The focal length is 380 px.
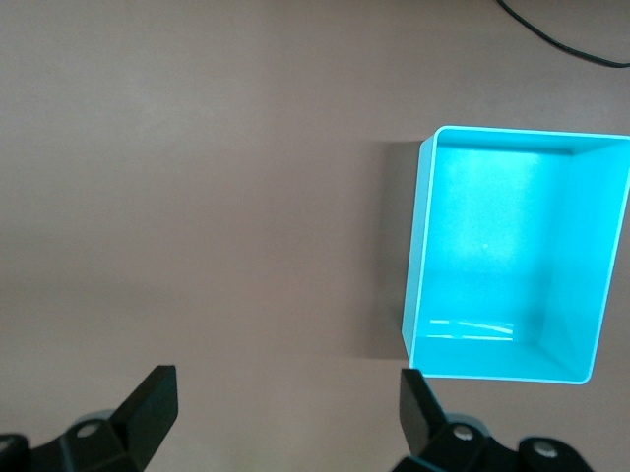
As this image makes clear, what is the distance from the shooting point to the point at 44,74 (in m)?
0.533

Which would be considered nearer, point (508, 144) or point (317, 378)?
point (508, 144)

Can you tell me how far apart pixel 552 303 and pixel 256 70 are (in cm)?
55.0

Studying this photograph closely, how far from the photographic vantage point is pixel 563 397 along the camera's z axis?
0.609m

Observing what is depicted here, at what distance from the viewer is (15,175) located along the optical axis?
1.831 ft

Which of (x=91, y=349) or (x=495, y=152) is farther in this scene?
(x=91, y=349)

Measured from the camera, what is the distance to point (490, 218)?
0.560 metres

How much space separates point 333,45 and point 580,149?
36.8cm

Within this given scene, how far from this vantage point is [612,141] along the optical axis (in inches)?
17.64

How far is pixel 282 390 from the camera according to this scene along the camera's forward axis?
61.3cm

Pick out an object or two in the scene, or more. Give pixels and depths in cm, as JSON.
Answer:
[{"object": "turquoise bin", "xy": [421, 247], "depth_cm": 47.7}]

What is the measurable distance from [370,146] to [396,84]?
0.092m

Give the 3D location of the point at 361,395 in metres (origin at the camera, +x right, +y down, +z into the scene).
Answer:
(0.072, 0.256, 0.613)

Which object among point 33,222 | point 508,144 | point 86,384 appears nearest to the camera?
point 508,144

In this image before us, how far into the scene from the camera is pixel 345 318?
1.937 ft

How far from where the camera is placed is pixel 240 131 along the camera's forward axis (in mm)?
544

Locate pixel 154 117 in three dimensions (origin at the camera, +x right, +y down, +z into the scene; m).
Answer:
(-0.234, -0.172, 0.542)

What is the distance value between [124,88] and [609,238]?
67.0 cm
